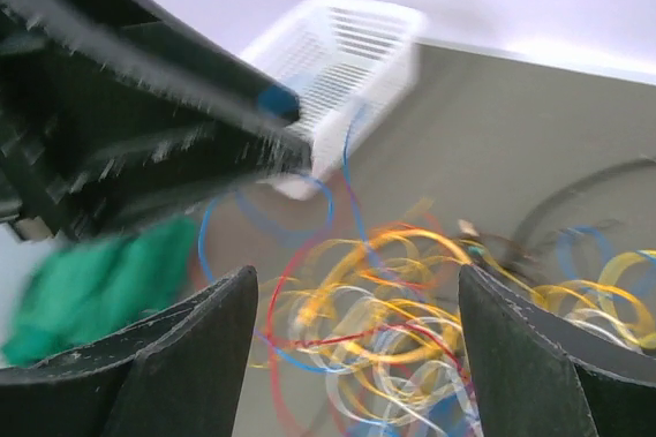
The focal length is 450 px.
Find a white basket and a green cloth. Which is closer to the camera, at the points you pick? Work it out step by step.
White basket: pixel (344, 52), depth ≈ 81.0 cm
Green cloth: pixel (93, 288), depth ≈ 56.0 cm
Comparison: 56.0 < 81.0
Closer to the camera: green cloth
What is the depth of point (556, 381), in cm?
7.5
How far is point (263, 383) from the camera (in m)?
0.508
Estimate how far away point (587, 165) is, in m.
0.532
